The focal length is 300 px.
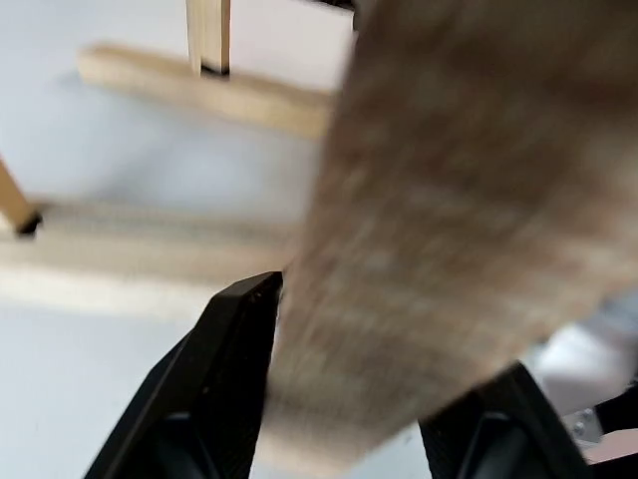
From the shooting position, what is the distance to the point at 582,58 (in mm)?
40

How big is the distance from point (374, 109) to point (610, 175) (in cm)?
3.7

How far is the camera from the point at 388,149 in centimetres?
4.7

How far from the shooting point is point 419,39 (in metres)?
0.041

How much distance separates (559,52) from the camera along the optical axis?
0.040 m

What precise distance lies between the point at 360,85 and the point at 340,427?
0.219ft

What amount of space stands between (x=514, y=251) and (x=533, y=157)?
15mm

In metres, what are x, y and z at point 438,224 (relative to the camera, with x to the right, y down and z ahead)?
(0.018, -0.006, 0.051)

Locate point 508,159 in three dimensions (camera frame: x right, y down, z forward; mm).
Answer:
(27, -15, 46)

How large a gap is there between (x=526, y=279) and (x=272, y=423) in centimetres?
6.1

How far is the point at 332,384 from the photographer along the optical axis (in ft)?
0.200

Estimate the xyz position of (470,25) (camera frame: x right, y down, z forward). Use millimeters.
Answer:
(19, -31, 40)

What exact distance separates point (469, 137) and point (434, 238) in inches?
0.64

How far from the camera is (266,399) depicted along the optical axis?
6.7cm

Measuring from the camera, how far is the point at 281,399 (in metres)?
0.066

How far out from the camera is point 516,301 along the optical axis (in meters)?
0.054

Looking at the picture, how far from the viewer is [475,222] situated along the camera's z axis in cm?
5.0
